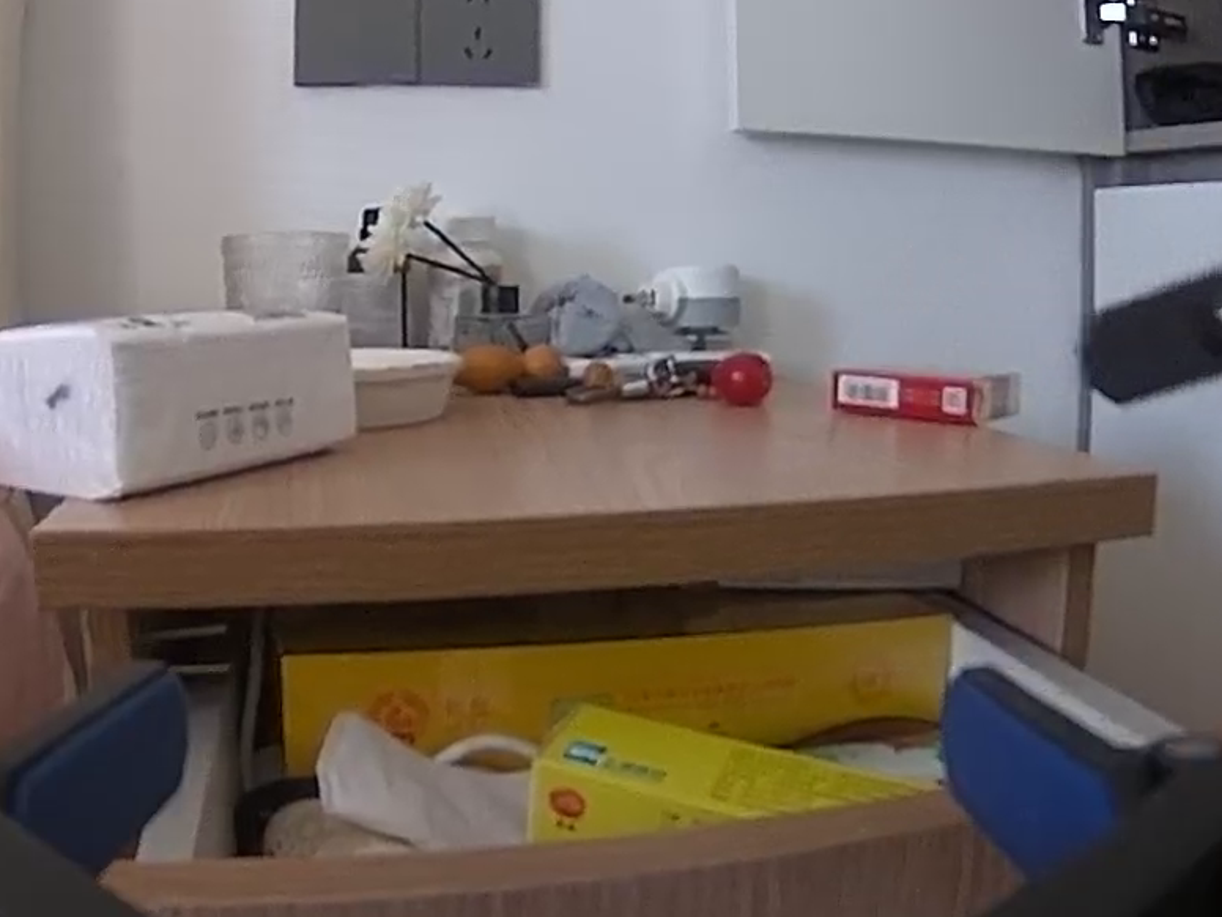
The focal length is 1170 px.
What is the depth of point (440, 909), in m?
0.190
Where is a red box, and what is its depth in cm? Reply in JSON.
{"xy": [862, 389], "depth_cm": 58.0}
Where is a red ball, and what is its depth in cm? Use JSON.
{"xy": [739, 383], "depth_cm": 61.8}
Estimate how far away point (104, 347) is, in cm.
36.5
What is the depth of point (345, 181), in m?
0.780
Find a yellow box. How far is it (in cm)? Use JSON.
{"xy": [818, 667], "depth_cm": 44.7}
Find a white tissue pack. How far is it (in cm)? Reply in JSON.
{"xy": [126, 404], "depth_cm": 36.9}
